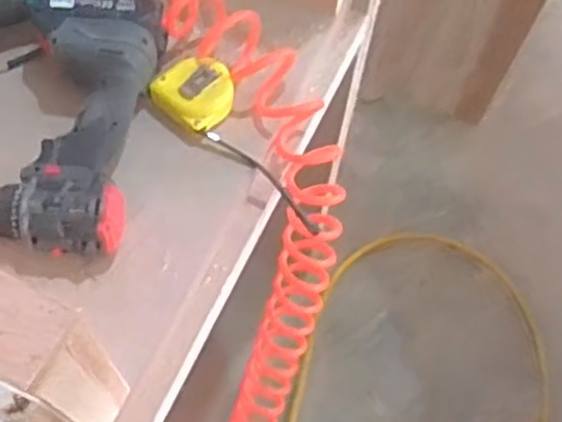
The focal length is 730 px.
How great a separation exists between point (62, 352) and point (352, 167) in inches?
61.62

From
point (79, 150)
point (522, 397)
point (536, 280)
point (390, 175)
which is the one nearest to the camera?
point (79, 150)

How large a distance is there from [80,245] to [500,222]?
4.449ft

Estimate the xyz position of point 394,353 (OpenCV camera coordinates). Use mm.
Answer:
(247, 312, 1615)

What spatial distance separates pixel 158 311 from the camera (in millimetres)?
615

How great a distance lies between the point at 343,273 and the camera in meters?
1.68

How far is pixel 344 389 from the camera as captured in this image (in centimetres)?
166.1

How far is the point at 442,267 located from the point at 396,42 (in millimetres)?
540

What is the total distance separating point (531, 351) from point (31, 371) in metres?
1.40

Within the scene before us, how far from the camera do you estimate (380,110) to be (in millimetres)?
1862

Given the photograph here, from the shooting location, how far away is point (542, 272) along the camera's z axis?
1697 mm

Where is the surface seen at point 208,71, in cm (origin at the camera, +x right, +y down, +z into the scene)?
(-6.7, -13.0, 67.2)

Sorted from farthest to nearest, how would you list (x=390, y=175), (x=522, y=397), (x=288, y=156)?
(x=390, y=175) > (x=522, y=397) > (x=288, y=156)

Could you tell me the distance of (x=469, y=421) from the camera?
1478 millimetres

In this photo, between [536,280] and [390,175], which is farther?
[390,175]

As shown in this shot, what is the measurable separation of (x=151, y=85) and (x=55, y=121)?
9.9 centimetres

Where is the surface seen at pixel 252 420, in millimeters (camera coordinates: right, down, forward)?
(-35, 262, 920)

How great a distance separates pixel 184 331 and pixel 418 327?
1052mm

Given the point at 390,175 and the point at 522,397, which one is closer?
the point at 522,397

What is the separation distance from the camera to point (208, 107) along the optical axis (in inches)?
26.19

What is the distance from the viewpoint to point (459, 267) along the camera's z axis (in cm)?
160.9

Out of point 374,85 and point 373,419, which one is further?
point 374,85

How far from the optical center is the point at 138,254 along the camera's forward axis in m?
0.63
